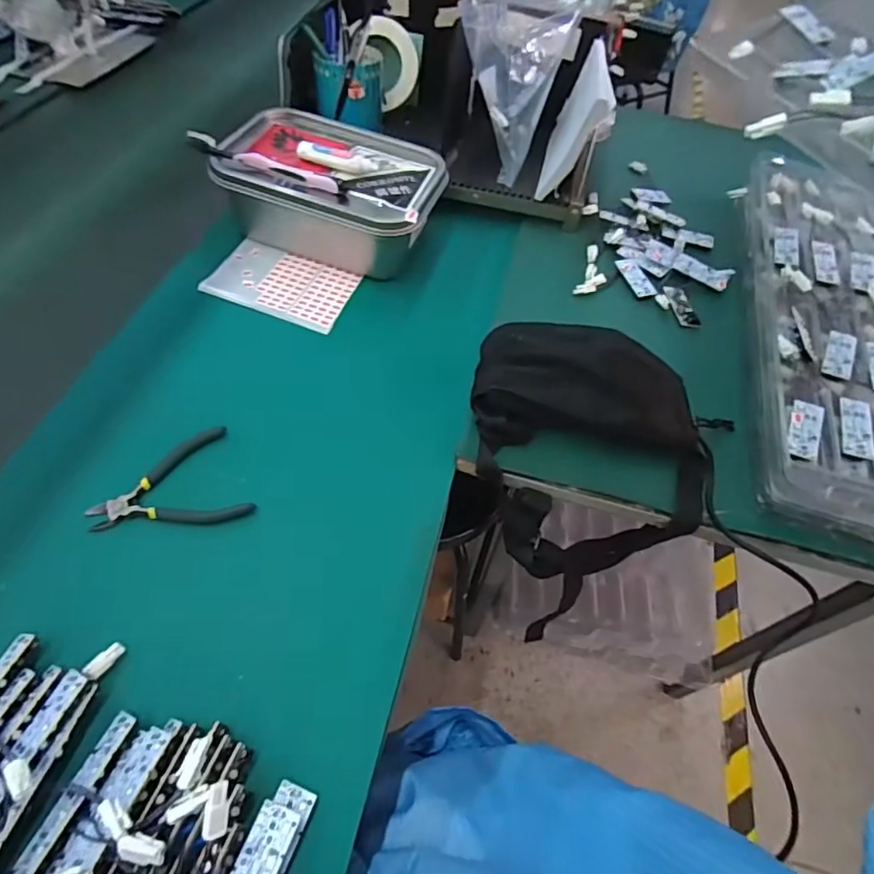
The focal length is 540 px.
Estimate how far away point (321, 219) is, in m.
0.593
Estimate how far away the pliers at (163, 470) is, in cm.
45.0
